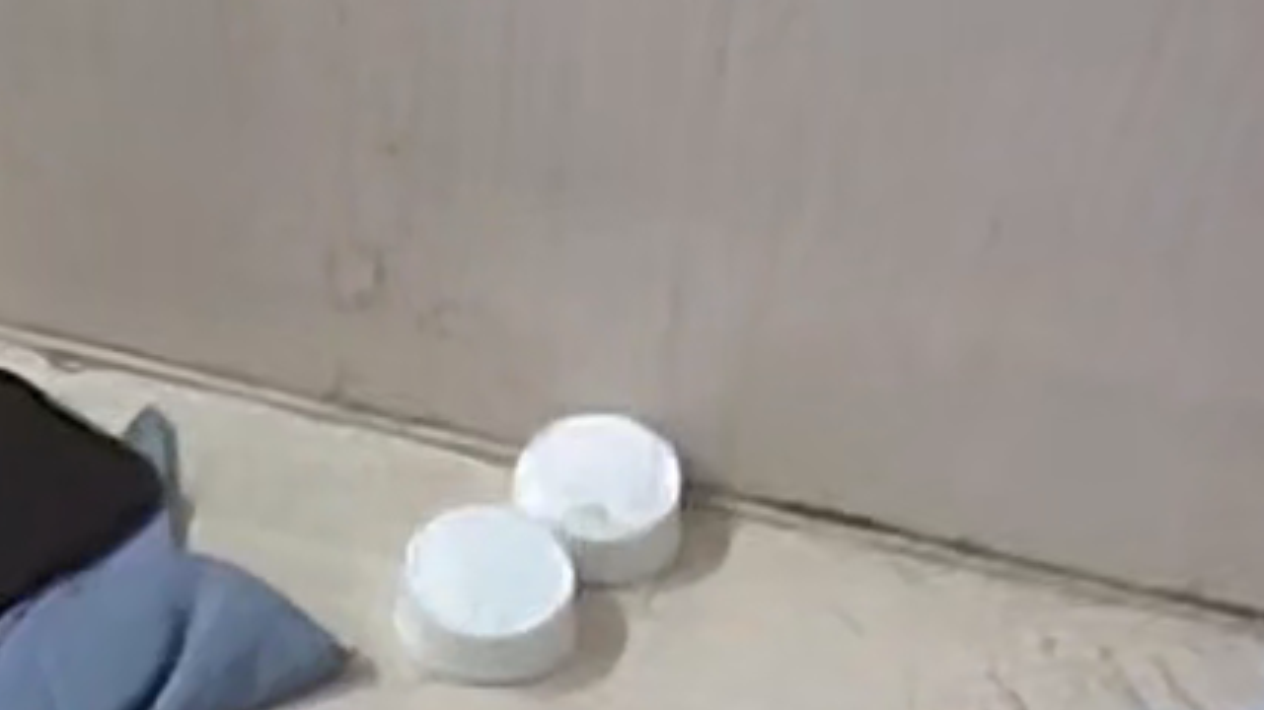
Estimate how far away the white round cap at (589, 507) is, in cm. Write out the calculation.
Endpoints: (595, 412), (595, 586)
Actual span ~ 5.1 cm
Apparent span = 586 - 412 = 174 px
Focal length ~ 2070 px
Distance from the camera = focal length * actual span / apparent span = 2070 * 5.1 / 174 = 60.7 cm
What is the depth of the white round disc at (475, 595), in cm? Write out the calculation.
Endpoints: (396, 595), (577, 595)
Actual span ~ 5.2 cm
Apparent span = 577 - 396 = 181 px
Distance from the camera = focal length * actual span / apparent span = 2070 * 5.2 / 181 = 59.5 cm
